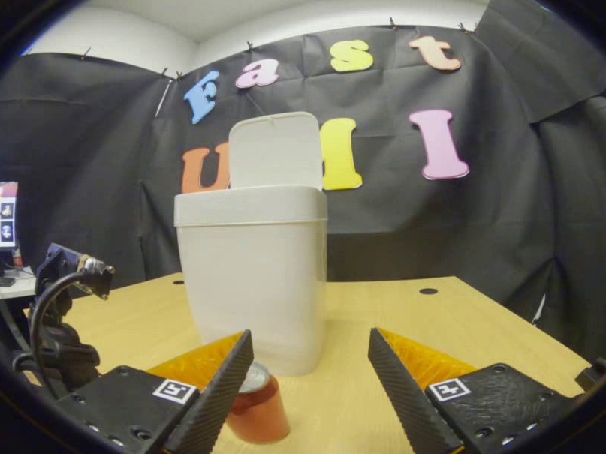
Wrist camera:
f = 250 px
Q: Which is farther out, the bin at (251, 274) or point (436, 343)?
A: point (436, 343)
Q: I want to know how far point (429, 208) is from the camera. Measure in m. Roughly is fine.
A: 0.69
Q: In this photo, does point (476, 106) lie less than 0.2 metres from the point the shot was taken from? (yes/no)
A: No
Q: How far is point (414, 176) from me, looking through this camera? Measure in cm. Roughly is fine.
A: 70
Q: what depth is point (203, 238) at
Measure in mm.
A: 278
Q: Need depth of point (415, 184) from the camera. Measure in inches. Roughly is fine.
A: 28
